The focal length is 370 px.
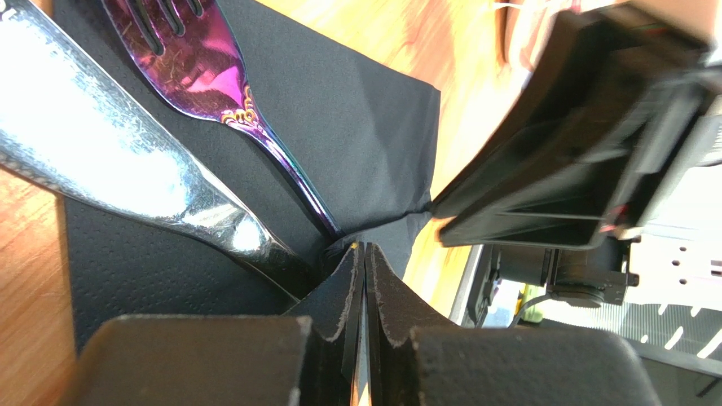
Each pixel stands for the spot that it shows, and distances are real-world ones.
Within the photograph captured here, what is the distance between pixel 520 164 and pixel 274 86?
0.129m

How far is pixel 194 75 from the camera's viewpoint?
0.082 meters

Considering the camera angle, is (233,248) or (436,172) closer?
(233,248)

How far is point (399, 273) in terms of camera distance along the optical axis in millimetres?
211

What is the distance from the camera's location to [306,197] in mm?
124

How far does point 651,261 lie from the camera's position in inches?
14.02

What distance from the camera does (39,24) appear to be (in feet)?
0.198

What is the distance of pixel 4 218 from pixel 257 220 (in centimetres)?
5.4

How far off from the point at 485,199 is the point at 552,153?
0.039m

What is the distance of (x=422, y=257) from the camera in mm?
252

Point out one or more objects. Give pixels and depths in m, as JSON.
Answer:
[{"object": "knife", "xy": [101, 152], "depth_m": 0.069}, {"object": "purple fork", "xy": [199, 68], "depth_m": 0.083}]

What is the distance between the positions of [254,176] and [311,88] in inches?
1.51

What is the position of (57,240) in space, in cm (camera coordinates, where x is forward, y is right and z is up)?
(6.7, -5.7, -0.6)

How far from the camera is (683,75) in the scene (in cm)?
12.5

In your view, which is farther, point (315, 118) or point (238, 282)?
point (315, 118)

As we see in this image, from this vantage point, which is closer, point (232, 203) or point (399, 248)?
point (232, 203)

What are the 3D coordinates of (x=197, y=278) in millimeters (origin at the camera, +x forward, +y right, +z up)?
(93, -43, -18)

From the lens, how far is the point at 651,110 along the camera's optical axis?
0.134m
